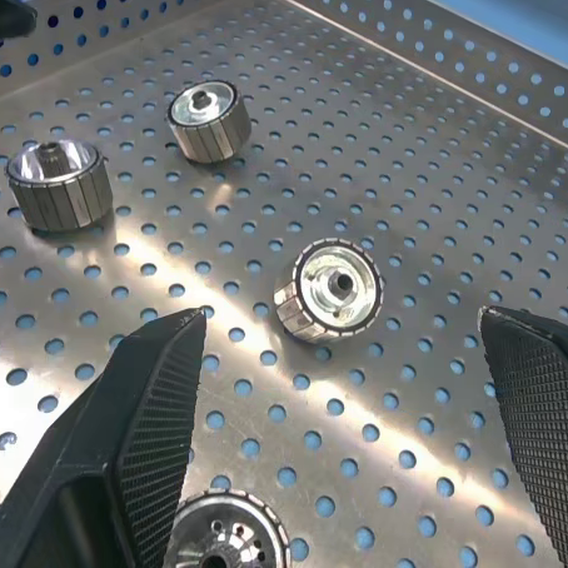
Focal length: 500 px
Hey, how wide's the toothed metal roller at (x=209, y=118)?
Answer: I'd say 4 cm.
I'd like the distance from the camera to the toothed metal roller at (x=209, y=118).
Answer: It's about 24 cm away.
